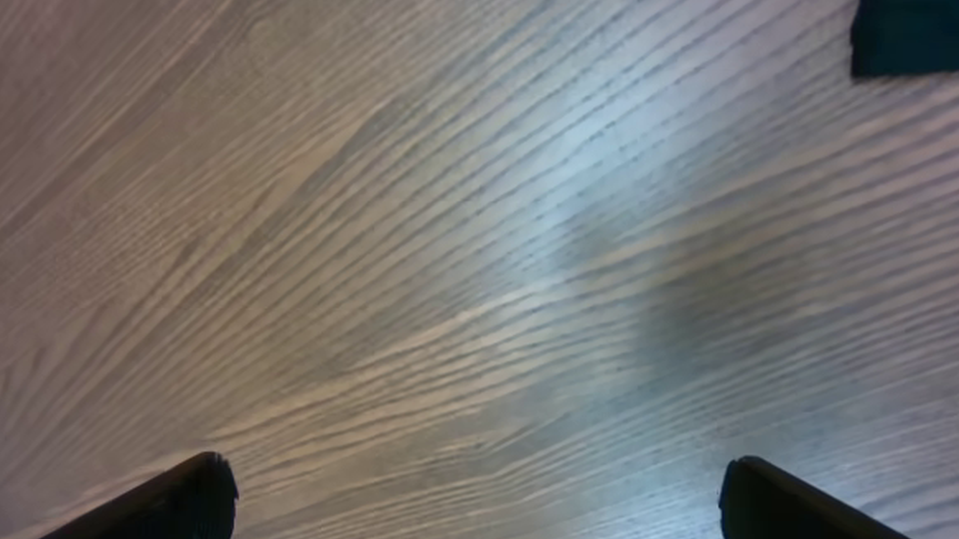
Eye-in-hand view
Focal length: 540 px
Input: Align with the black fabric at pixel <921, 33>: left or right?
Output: right
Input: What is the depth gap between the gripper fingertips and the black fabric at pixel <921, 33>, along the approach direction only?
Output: 163 mm
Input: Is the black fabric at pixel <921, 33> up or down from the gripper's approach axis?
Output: up
